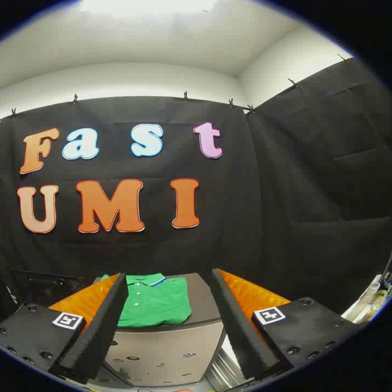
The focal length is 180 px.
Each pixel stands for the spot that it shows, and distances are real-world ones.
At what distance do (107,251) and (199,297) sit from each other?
66.8cm

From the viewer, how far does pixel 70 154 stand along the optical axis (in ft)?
2.752

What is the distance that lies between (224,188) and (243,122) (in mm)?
643

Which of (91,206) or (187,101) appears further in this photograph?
(187,101)

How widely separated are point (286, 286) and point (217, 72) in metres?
2.612

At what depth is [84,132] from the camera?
0.882 meters

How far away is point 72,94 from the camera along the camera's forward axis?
102.1 centimetres

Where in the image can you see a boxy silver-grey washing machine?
(162, 351)

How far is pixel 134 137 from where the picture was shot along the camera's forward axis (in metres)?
0.985

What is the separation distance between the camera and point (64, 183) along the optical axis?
799 millimetres

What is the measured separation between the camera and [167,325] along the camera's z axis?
0.920 ft

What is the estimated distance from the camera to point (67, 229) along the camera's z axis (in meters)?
0.778

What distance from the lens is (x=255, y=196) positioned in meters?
1.174

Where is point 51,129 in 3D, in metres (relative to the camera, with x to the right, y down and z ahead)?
(-0.949, -0.537, 0.796)

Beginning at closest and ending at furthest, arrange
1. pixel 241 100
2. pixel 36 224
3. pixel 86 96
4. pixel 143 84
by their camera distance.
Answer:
pixel 36 224, pixel 86 96, pixel 143 84, pixel 241 100

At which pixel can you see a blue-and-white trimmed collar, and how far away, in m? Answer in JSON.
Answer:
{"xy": [154, 280], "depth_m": 0.488}

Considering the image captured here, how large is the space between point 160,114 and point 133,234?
918mm

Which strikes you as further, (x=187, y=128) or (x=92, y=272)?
(x=187, y=128)

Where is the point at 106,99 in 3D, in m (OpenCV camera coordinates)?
(-0.613, -0.821, 0.968)
